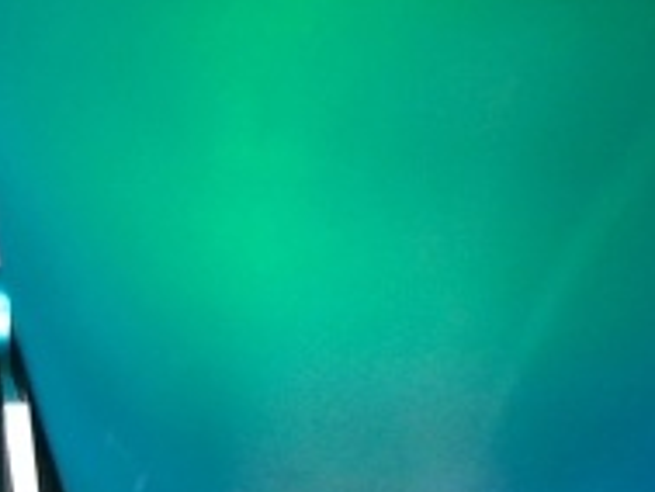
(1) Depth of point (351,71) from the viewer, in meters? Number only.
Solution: 0.044
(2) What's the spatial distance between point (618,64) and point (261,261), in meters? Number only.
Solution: 0.025
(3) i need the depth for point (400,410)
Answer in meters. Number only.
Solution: 0.057
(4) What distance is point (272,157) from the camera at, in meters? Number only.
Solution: 0.046
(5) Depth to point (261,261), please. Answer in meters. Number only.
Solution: 0.050
